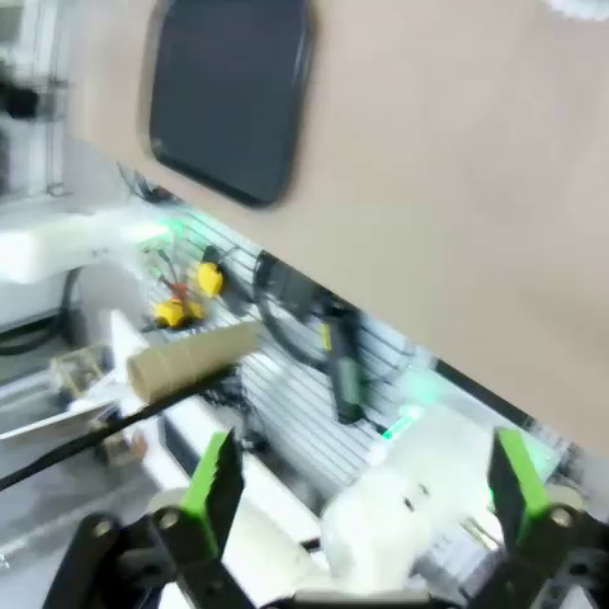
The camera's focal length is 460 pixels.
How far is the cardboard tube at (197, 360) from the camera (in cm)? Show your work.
True span ≈ 7.5 cm
Opposite edges: (187, 337), (205, 377)
Span in the image = √((205 − 187)² + (377 − 337)²) = 44 px
Distance from the camera = focal length × true span ÷ span in the image = 460 × 7.5 ÷ 44 = 78.4 cm
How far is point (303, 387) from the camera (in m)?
0.82
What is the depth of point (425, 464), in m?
0.53
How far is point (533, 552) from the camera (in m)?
0.08
